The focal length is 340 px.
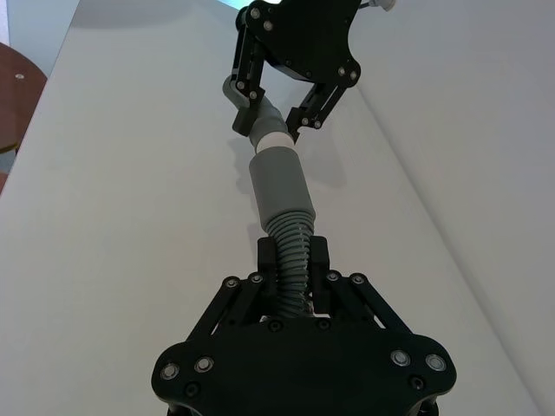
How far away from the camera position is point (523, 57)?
451 millimetres

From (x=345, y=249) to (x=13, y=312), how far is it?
29.8 cm

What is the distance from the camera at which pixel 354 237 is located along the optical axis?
1.323 feet

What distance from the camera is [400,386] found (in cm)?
10.1

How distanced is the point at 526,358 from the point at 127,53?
0.639m

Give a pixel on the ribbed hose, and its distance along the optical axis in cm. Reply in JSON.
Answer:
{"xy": [294, 245], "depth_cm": 17.0}

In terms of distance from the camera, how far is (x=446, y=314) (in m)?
0.371

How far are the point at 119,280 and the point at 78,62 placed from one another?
0.329 metres

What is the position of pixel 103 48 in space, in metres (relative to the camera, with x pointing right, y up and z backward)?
(-0.244, 0.221, -0.469)

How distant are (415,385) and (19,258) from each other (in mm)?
259

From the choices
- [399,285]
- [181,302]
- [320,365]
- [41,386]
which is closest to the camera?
[320,365]

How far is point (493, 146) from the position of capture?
1.573 feet

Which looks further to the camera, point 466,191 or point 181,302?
point 466,191

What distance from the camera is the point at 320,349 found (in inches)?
4.48

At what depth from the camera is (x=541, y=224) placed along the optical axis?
41.0cm

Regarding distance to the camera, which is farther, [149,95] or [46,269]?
[149,95]

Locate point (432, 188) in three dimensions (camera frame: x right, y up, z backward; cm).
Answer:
(25.5, 3.2, -56.6)

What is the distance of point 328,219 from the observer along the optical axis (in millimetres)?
410
